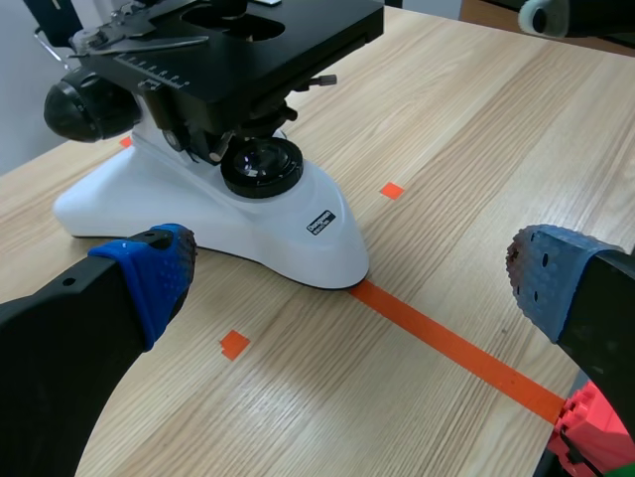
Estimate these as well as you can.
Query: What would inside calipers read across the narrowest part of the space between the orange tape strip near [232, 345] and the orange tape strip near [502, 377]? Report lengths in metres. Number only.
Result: 0.091
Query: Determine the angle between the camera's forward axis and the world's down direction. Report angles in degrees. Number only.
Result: 41
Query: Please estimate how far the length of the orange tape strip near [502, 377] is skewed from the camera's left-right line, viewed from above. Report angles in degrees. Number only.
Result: 40
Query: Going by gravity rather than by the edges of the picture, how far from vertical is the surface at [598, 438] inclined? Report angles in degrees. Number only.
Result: 12
